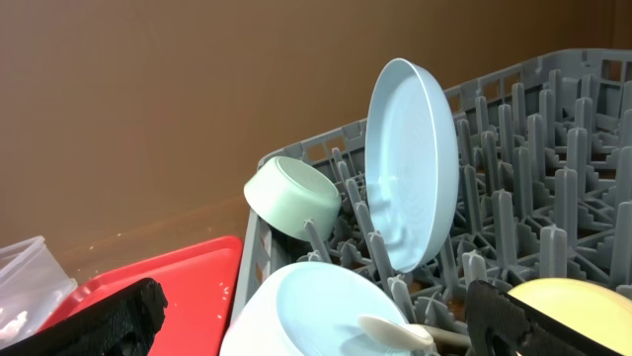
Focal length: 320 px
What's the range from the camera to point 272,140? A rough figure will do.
0.60m, roughly.
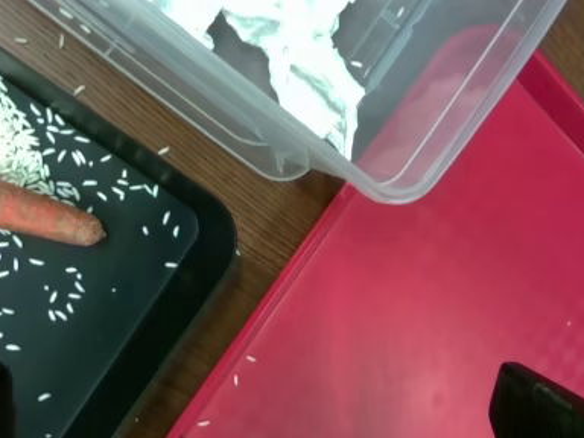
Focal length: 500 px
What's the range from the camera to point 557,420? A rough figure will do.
0.08m, roughly.
